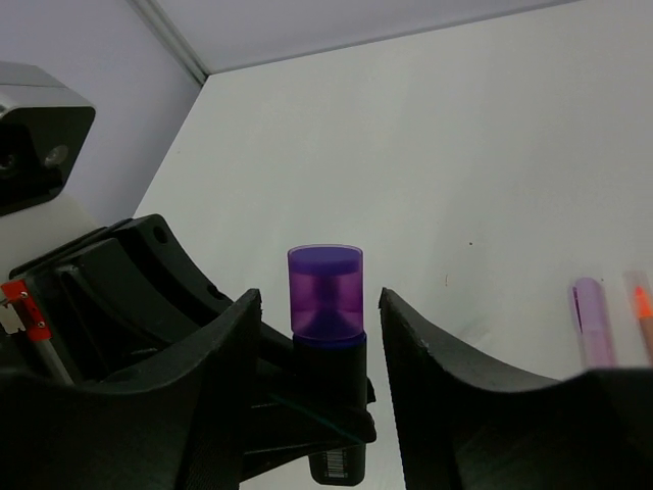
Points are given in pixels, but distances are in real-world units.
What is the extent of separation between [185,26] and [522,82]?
607mm

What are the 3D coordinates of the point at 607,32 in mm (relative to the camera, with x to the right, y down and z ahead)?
(327, -247, 458)

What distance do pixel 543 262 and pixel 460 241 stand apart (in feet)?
0.253

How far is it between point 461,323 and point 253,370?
276 mm

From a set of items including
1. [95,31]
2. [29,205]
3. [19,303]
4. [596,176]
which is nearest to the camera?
[19,303]

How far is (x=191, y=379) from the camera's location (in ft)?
0.244

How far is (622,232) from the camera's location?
0.344 m

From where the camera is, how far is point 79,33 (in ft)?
2.055

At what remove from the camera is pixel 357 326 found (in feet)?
0.469

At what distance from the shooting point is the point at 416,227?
1.415ft

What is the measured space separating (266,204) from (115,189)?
0.331 meters

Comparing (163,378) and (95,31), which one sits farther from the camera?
(95,31)

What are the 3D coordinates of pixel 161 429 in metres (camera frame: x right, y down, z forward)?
(-0.025, 0.028, 0.061)

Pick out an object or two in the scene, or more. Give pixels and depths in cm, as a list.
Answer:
- lilac pen (592, 325): 30.4 cm

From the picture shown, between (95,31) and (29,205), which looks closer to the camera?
(29,205)

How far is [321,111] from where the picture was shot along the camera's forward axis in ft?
1.959

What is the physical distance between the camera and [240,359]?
11.3 centimetres

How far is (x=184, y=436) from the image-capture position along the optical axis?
0.070 metres
